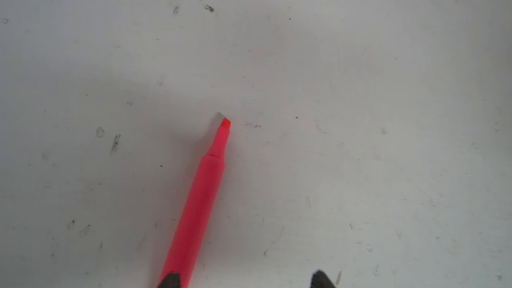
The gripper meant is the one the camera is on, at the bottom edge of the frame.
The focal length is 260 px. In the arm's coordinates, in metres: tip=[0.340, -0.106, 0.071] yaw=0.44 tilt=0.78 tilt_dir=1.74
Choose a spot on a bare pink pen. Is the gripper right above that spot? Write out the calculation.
Bare pink pen: at (195, 214)
Where the gripper would land: (214, 258)
Gap right in the picture ≈ -0.013 m
Gap up in the picture ≈ 0.023 m
Picture right, in the arm's axes = (cos(yaw), sin(yaw)) = (cos(0.44), sin(0.44)) = (0.905, 0.426)
Picture up, in the arm's axes = (-sin(yaw), cos(yaw)) = (-0.426, 0.905)
Move = gap right × picture right + gap up × picture up = -0.013 × (0.905, 0.426) + 0.023 × (-0.426, 0.905) = (-0.022, 0.015) m
Target = tip + move = (0.340, -0.106) + (-0.022, 0.015) = (0.318, -0.091) m
Distance to move = √((-0.022)² + 0.015²) = 0.027 m
Lined up (within 0.02 m)? 0.027 ≥ 0.02, so no
